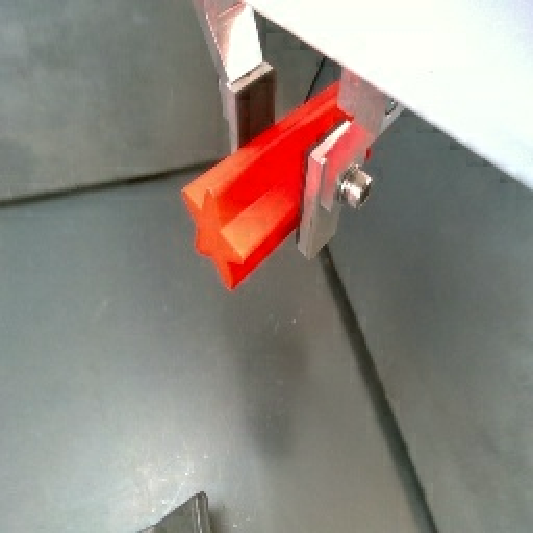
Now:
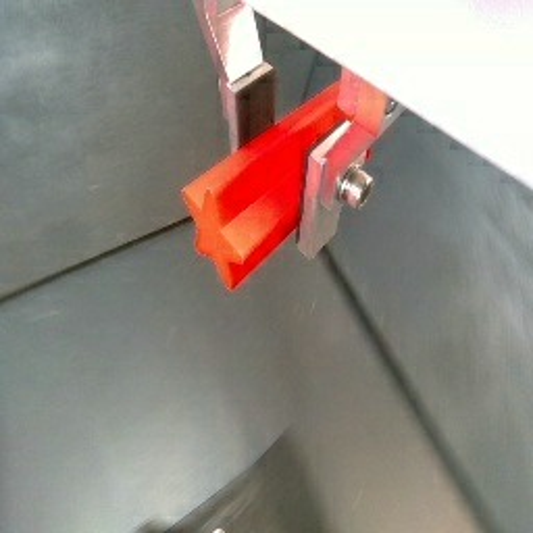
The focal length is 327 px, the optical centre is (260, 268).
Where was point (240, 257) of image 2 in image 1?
moved
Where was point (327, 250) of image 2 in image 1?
[329, 252]
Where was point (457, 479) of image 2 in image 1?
out of view
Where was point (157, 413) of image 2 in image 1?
[53, 407]
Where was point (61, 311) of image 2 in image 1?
out of view
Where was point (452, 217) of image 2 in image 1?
[515, 231]
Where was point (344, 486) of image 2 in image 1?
out of view
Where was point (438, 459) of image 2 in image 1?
out of view
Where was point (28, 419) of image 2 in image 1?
out of view
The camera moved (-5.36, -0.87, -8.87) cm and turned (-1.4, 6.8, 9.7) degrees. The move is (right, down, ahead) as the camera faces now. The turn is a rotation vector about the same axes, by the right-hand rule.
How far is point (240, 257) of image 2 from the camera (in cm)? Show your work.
Same point in image 1: it moved, so can't triangulate
Depth by eye ≈ 11.7 cm
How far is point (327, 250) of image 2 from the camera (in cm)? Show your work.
Same point in image 1: (329, 252)
Lens distortion: small
With the camera's turn undone = (329, 252) rotated by (1.4, -6.8, -9.7) degrees = (285, 236)
Disparity in x = 285 - 327 = -42 px
Pixels from centre = 285 - 260 = 25 px
Depth = (focal length × move right - pixels from centre × move ahead) / disparity = (327 × (-5.36) - 25 × (-8.87)) / (-42) = (-1752.72 - (-221.75)) / (-42) = -1530.97 / (-42) = 36.5 cm
